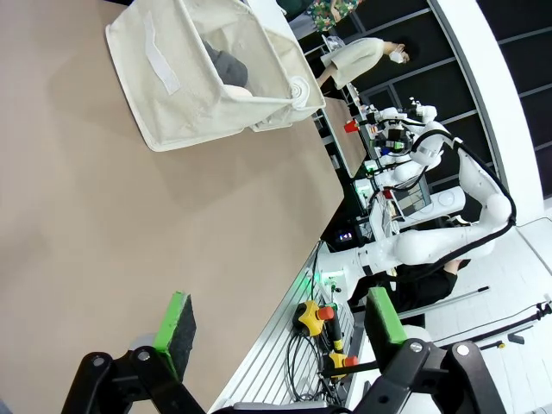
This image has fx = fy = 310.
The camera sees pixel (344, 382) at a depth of 96.6 centimeters.
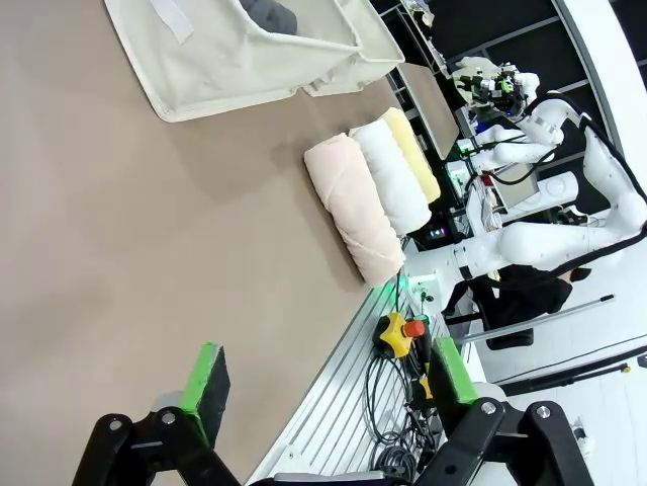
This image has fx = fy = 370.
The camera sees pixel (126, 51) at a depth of 29.6 centimeters.
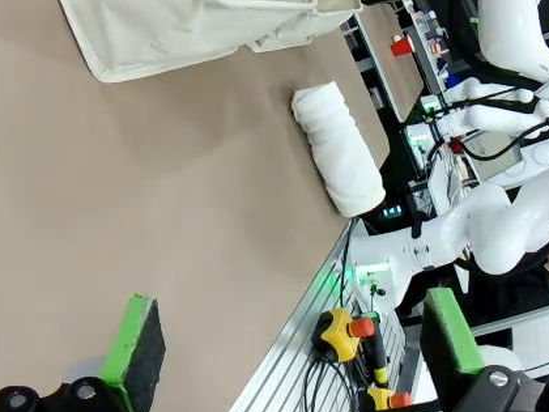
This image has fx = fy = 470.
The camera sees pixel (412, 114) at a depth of 212.3 centimeters.
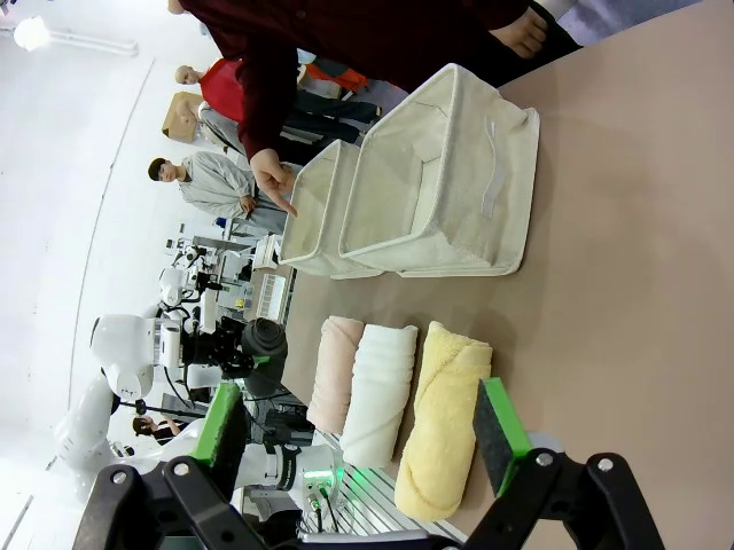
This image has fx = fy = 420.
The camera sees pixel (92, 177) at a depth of 429.3 centimeters.
